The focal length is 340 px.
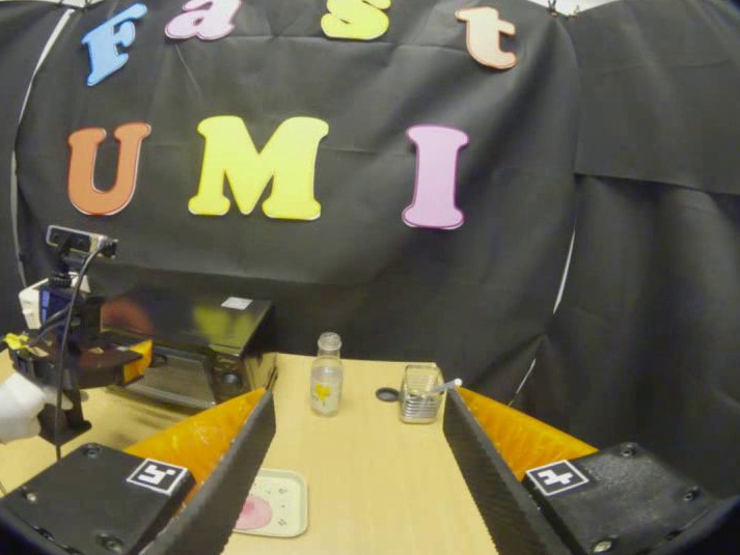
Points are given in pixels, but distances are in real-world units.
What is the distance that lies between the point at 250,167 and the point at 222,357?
55.0cm

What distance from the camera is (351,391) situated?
2.197 ft

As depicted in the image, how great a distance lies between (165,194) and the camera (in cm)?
74.0

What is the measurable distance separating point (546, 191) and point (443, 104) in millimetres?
391

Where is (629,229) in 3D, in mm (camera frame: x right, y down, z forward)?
(622, -121, 606)

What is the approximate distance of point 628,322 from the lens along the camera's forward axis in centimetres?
59.4

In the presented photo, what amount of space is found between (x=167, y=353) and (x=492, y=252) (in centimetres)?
80.6

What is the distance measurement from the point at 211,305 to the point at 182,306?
0.202ft

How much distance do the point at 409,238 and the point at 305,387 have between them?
47.8 centimetres

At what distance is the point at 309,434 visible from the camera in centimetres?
52.8

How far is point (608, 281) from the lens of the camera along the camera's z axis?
2.217 ft

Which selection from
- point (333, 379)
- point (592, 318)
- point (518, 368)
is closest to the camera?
point (333, 379)

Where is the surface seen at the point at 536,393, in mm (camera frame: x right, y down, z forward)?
(527, 419, 900)

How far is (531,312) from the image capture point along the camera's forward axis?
2.961 ft

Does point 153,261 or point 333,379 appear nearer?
point 333,379

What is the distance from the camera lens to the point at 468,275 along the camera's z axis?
0.87m

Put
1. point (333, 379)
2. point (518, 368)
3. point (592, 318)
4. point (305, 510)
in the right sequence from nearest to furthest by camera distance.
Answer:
point (305, 510) < point (333, 379) < point (592, 318) < point (518, 368)

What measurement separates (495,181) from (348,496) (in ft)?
2.87

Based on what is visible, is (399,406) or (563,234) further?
(563,234)

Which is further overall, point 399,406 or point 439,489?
point 399,406

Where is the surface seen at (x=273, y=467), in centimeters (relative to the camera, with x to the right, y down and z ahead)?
(-14.9, 34.6, 43.3)

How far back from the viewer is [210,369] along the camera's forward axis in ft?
1.53

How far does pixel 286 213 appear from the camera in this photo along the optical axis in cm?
80.2
